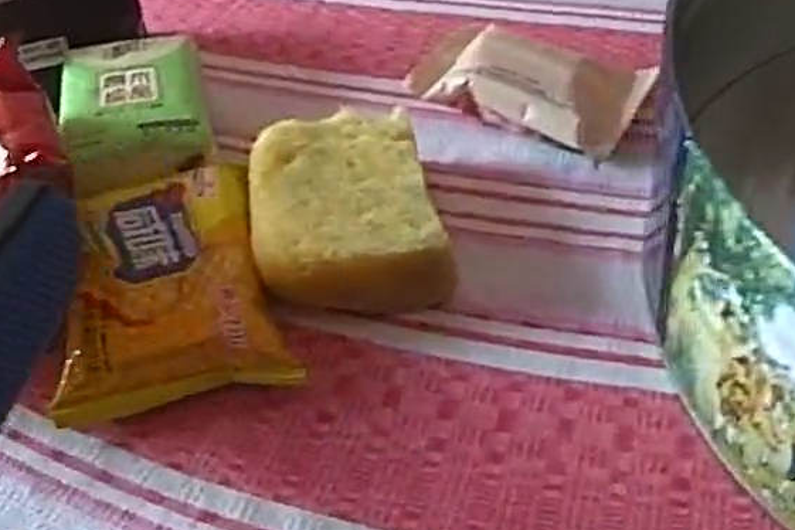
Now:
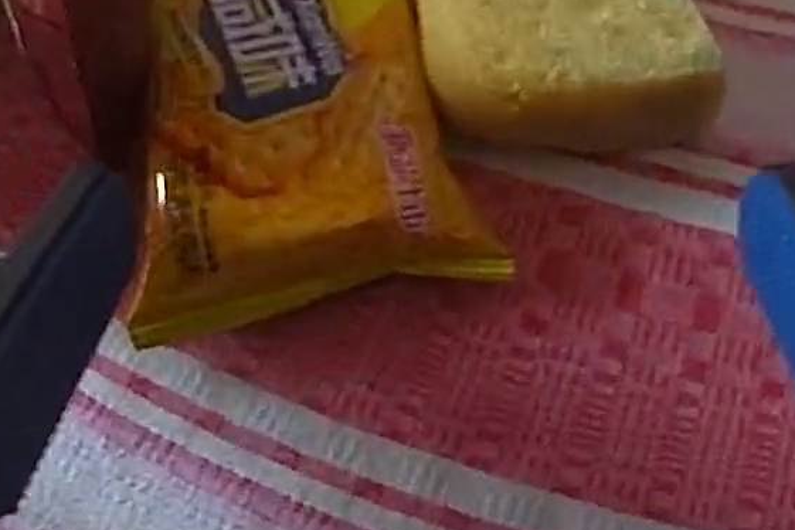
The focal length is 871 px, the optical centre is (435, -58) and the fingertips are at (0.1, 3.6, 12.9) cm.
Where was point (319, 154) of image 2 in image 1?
[179, 301]
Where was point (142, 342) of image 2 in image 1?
[59, 423]
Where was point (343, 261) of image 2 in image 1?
[195, 370]
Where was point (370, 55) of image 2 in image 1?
[215, 245]
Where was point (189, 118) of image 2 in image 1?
[97, 282]
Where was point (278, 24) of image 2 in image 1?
[157, 228]
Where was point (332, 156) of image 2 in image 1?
[187, 303]
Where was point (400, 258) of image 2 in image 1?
[231, 368]
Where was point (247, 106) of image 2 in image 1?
[134, 275]
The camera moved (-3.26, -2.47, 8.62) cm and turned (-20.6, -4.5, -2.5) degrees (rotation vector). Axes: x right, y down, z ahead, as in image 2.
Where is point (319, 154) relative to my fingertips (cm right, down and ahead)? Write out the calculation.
In image 1: (179, 301)
Lens distortion: too large to triangulate
Estimated depth ~ 13.8 cm
Right of the camera ~ -1.9 cm
Down from the camera ~ 3.5 cm
Offset = (right, down, depth) - fingertips = (-1.9, 3.5, 13.8) - (0.1, 3.6, 12.9) = (-2.0, -0.1, 0.9) cm
Between the fingers? maybe
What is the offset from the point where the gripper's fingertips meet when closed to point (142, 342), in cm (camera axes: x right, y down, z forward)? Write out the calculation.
In image 1: (59, 423)
Lens distortion: too large to triangulate
Estimated depth ~ 12.4 cm
Right of the camera ~ -4.7 cm
Down from the camera ~ 6.4 cm
Offset = (right, down, depth) - fingertips = (-4.7, 6.4, 12.4) - (0.1, 3.6, 12.9) = (-4.8, 2.8, -0.5) cm
Between the fingers? no
